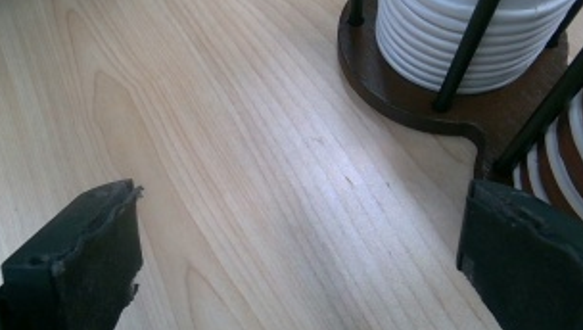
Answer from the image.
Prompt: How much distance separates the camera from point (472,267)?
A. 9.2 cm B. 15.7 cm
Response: A

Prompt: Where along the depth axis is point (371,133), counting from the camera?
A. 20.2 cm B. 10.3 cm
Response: A

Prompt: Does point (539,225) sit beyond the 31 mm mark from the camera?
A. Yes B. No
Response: A

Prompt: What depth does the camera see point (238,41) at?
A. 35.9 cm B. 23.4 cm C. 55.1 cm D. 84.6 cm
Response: B

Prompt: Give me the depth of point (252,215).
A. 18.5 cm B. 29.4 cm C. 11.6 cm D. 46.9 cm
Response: A

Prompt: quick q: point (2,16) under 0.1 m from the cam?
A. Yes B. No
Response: B

